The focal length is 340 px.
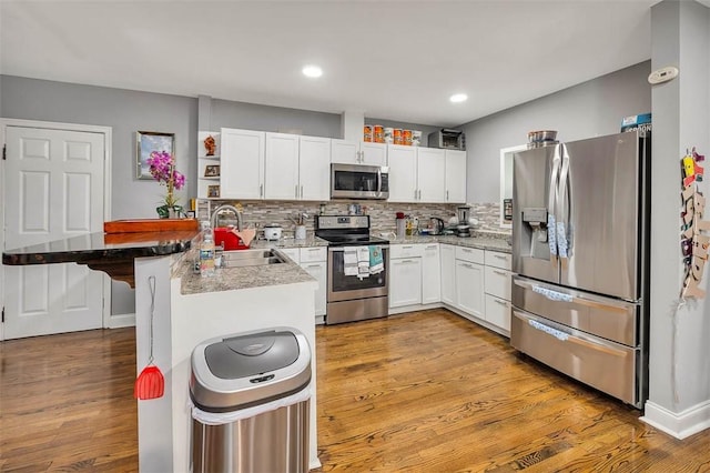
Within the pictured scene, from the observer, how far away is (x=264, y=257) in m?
2.54

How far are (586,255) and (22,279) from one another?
4.90 m

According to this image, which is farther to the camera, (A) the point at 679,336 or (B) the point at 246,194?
(B) the point at 246,194

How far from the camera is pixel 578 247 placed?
7.75 feet

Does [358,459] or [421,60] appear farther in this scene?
[421,60]

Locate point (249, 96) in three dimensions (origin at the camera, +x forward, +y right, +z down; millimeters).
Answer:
(3666, -1140, -1511)

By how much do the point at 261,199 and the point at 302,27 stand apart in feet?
6.20

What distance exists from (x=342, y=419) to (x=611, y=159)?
2.32 metres

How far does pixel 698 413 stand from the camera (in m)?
1.99

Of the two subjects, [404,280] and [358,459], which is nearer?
[358,459]

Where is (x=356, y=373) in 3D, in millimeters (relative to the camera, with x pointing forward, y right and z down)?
(2602, 13, 1047)

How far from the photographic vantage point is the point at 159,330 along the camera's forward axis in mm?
1299

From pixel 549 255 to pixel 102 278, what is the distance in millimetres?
4254

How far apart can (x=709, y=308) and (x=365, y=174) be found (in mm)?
3099

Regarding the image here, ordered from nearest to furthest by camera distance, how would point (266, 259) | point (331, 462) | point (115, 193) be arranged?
point (331, 462) → point (266, 259) → point (115, 193)

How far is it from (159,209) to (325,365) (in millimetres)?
1687

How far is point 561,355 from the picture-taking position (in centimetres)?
250

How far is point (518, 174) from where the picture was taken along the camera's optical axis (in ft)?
9.35

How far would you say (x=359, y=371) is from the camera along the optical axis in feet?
8.66

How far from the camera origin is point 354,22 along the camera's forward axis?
88.3 inches

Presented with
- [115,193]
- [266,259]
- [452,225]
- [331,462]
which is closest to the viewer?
[331,462]

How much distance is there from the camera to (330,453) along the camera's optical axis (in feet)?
5.73

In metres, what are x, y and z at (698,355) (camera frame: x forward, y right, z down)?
(2.03, 2.04, 0.71)
